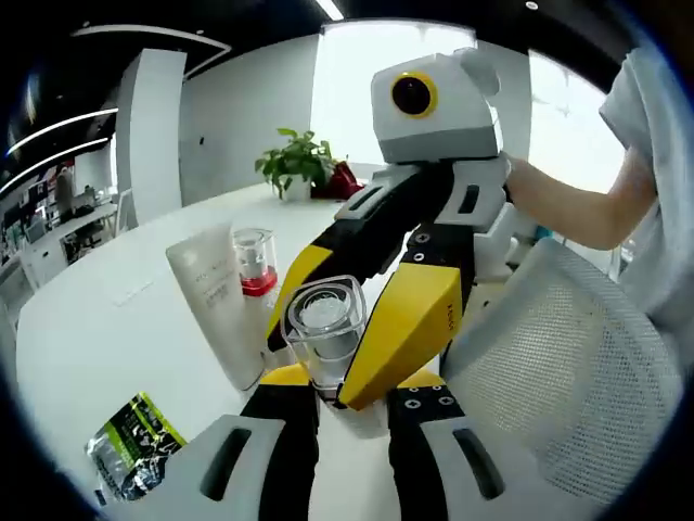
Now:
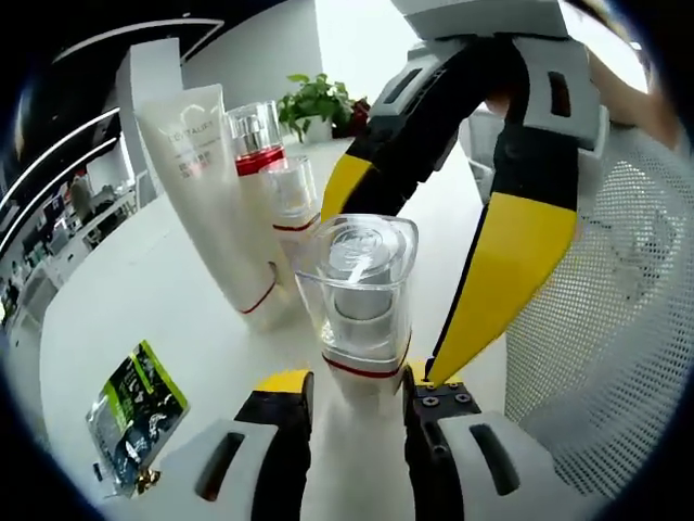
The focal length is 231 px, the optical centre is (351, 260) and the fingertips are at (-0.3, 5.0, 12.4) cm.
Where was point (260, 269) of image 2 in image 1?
[250, 350]
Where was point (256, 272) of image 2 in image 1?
[246, 351]
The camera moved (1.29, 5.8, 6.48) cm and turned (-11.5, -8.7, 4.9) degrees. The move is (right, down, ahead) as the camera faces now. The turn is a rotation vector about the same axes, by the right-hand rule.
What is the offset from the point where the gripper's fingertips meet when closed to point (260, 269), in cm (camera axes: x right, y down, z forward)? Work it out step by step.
In image 1: (250, 350)
Lens distortion: too large to triangulate
Depth ~ 15.6 cm
Right of the camera ~ -6.5 cm
Down from the camera ~ 0.6 cm
From the fingertips = (right, down, depth) - fingertips = (-6.5, 0.6, 15.6) - (-0.3, 5.0, 12.4) = (-6.2, -4.4, 3.2) cm
Is that point where the fingertips would close? no
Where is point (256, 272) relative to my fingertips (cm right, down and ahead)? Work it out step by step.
In image 1: (246, 351)
Lens distortion: too large to triangulate
Depth ~ 15.3 cm
Right of the camera ~ -6.7 cm
Down from the camera ~ 0.9 cm
From the fingertips = (right, down, depth) - fingertips = (-6.7, 0.9, 15.3) - (-0.3, 5.0, 12.4) = (-6.4, -4.1, 2.9) cm
Is that point where the fingertips would close? no
